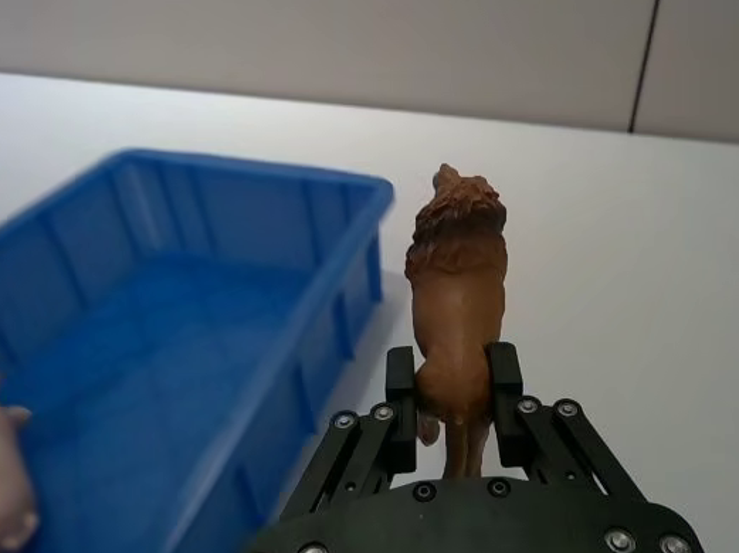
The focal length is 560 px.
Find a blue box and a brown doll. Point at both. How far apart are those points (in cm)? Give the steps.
Blue box: at (180, 301), depth ≈ 32.6 cm
Brown doll: at (458, 251), depth ≈ 17.2 cm
Gap in the image plane ≈ 16.1 cm
Depth gap = 32.6 - 17.2 = 15.4 cm
Distance = sqrt(gap in the image plane^2 + depth gap^2) = sqrt(16.1^2 + 15.4^2) = 22.3 cm
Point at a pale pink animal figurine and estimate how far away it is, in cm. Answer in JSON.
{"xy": [10, 516], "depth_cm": 19.4}
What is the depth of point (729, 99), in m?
0.50
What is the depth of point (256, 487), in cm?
20.2
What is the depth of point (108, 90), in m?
0.61
